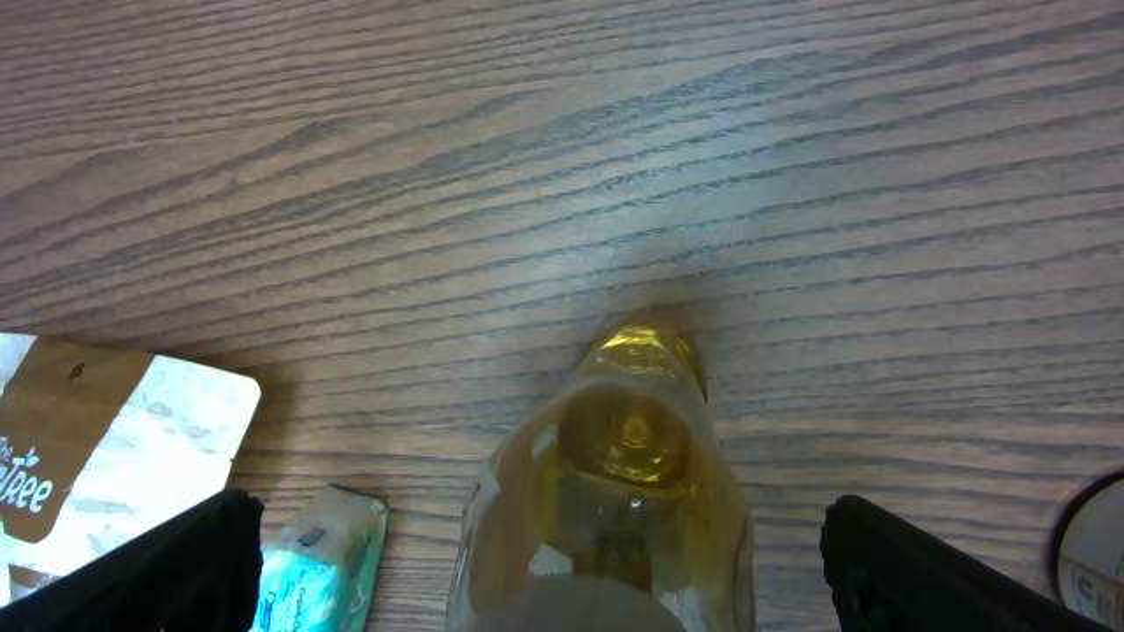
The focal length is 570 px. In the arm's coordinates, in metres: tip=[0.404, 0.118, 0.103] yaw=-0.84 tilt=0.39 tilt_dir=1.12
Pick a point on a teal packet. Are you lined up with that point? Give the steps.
Teal packet: pixel (322, 553)
Going straight down, the gripper lands at: (605, 389)
Gap right in the image ≈ -0.085 m
Gap up in the image ≈ -0.047 m
Image right, in the arm's axes = (cos(yaw), sin(yaw)) = (cos(-0.84), sin(-0.84)) = (0.667, -0.745)
Image up, in the arm's axes = (-sin(yaw), cos(yaw)) = (0.745, 0.667)
Move = gap right × image right + gap up × image up = -0.085 × (0.667, -0.745) + (-0.047) × (0.745, 0.667) = (-0.092, 0.032) m
New position = tip + move = (0.404, 0.118) + (-0.092, 0.032) = (0.312, 0.150) m
Distance to move = √((-0.092)² + 0.032²) = 0.097 m
Lined up (within 0.02 m)? 0.097 ≥ 0.02, so no
